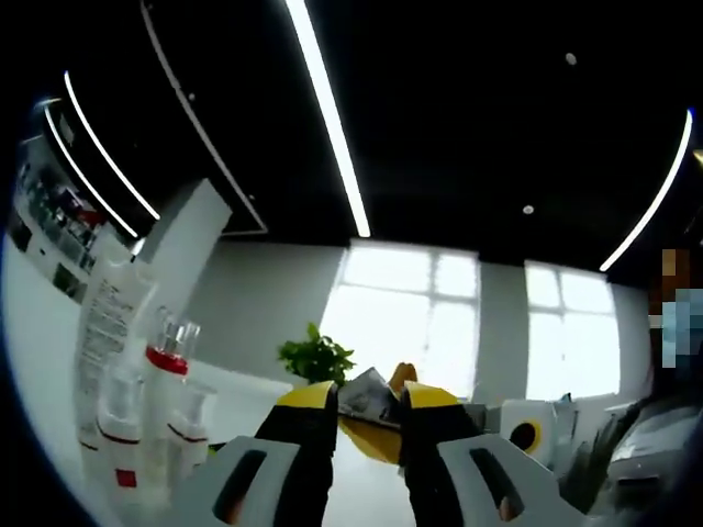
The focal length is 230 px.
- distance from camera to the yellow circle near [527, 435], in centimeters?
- ~10.6cm
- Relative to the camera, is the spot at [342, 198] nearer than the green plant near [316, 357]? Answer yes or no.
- No
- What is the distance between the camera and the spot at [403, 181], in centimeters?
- ~240.5cm
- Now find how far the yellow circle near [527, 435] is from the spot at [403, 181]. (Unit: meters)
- ~2.599m
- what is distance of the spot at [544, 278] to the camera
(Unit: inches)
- ~93.6in
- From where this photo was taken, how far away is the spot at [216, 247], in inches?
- ~136.2in
